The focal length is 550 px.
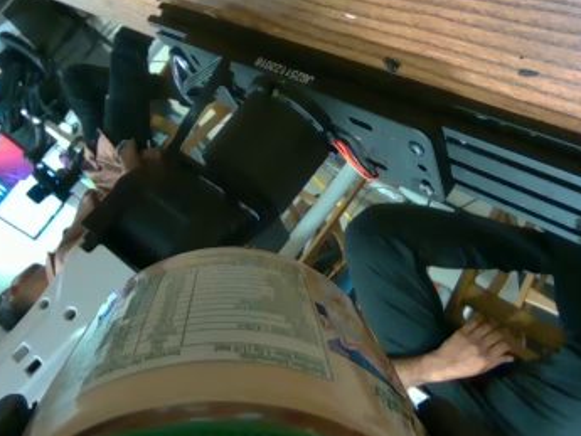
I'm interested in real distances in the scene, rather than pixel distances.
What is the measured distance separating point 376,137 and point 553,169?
9.6 cm

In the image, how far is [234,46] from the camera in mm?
353

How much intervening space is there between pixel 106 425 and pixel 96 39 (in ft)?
12.52

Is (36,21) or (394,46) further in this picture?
(36,21)

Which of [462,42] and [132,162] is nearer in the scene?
[462,42]

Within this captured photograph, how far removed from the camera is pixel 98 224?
0.28m

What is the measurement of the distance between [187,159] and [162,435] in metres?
0.27

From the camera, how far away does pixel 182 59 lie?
41.4 cm

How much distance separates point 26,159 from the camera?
302.2 cm

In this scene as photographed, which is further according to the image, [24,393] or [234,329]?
[24,393]

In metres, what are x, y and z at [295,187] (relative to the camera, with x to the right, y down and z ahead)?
(0.002, -0.019, 0.343)

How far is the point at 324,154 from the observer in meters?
0.35

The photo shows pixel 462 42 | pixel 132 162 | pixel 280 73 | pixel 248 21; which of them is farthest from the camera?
pixel 248 21

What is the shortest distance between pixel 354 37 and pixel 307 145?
72 mm

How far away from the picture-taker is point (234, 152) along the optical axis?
320 millimetres

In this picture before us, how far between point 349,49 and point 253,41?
0.253 ft

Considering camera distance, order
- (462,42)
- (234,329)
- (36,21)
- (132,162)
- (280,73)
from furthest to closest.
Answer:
(36,21) → (280,73) → (132,162) → (462,42) → (234,329)

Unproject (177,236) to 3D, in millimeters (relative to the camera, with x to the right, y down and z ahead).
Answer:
(-58, 10, 277)

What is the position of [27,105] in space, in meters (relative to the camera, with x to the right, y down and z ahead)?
(-1.617, -0.696, 3.226)

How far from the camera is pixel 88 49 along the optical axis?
11.358 feet

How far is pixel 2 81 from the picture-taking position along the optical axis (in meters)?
3.34

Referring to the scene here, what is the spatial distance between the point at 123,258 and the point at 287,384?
221 millimetres

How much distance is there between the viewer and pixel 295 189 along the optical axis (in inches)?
13.54
